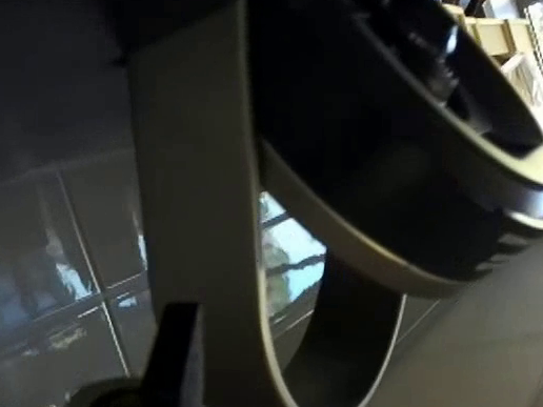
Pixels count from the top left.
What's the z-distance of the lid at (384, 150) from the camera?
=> About 172mm.
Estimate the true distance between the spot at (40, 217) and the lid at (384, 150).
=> About 428mm.
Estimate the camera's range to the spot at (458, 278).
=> About 192mm.
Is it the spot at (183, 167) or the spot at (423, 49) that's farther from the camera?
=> The spot at (423, 49).
